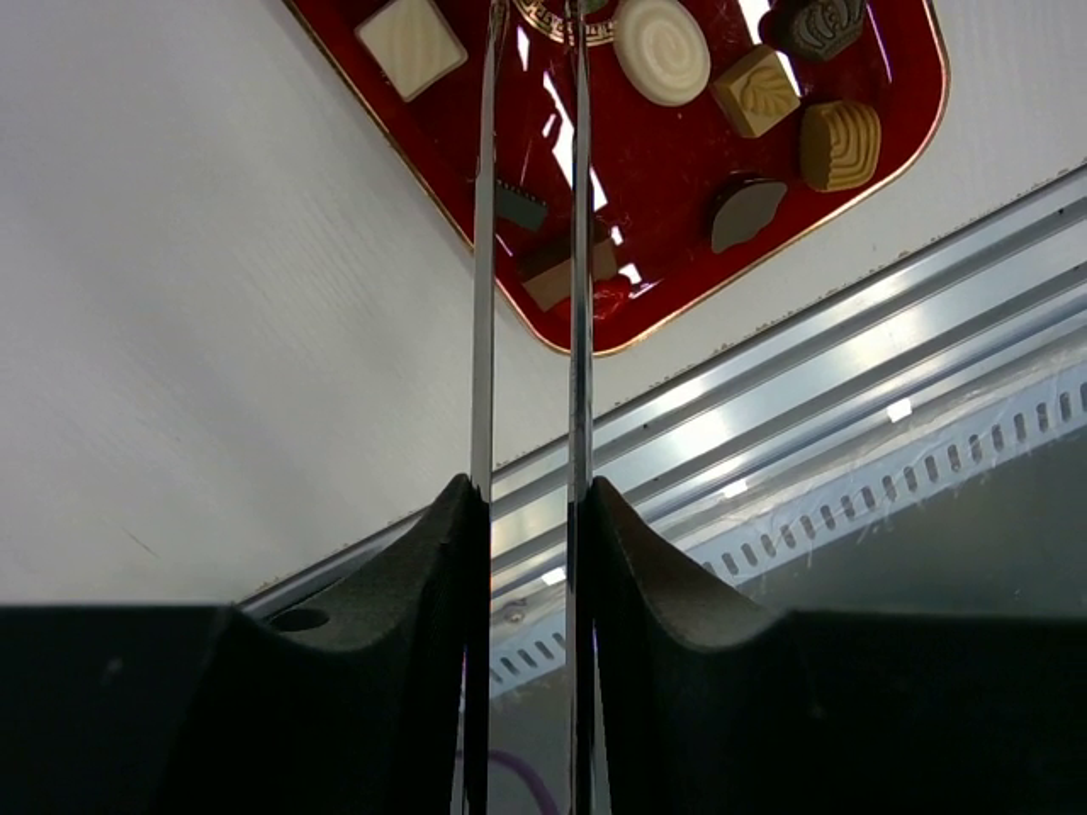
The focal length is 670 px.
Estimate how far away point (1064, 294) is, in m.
0.288
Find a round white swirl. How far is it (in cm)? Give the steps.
Location: (664, 50)
Edge pixels: (615, 53), (709, 53)
Apparent span = 709 − 615 = 94 px
Physical span ≈ 3.0 cm
Distance = focal length × physical span ÷ apparent span = 670 × 3.0 ÷ 94 = 21.4 cm
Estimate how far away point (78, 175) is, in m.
0.226
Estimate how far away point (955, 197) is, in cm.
26.2
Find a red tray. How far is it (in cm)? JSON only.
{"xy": [681, 206], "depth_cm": 25.0}
